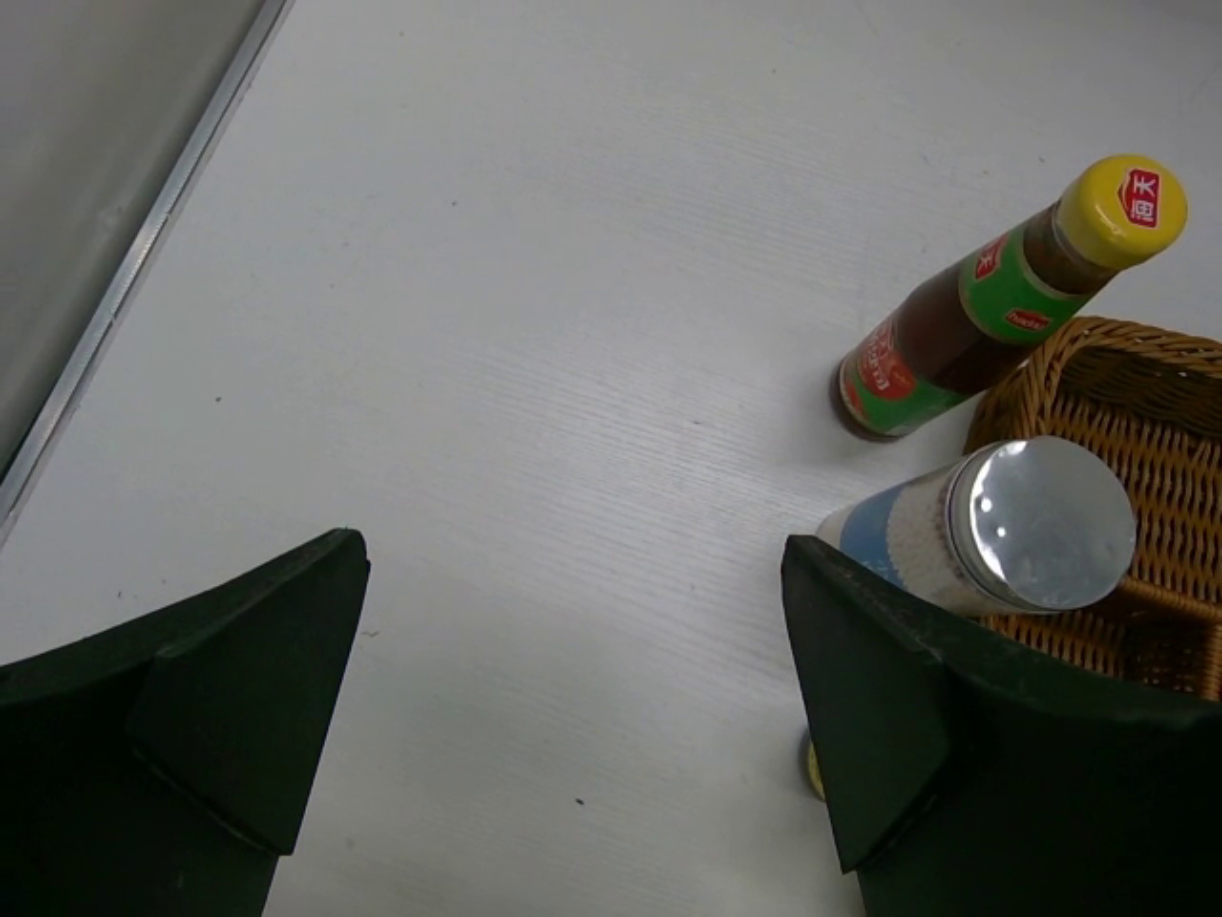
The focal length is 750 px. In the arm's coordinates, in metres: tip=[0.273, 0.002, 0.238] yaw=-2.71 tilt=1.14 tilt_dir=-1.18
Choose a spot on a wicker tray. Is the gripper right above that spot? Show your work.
Wicker tray: at (1127, 390)
Going straight down, the gripper lands at: (546, 617)
Gap right in the image ≈ 0.298 m
Gap up in the image ≈ 0.116 m
Image right, in the arm's axes = (cos(yaw), sin(yaw)) = (cos(-2.71), sin(-2.71)) = (-0.908, -0.418)
Image up, in the arm's axes = (-sin(yaw), cos(yaw)) = (0.418, -0.908)
Move = gap right × image right + gap up × image up = 0.298 × (-0.908, -0.418) + 0.116 × (0.418, -0.908) = (-0.222, -0.230) m
Target = tip + move = (0.273, 0.002) + (-0.222, -0.230) = (0.051, -0.228) m
Distance to move = √((-0.222)² + (-0.230)²) = 0.320 m
Lined up (within 0.02 m)? 0.320 ≥ 0.02, so no
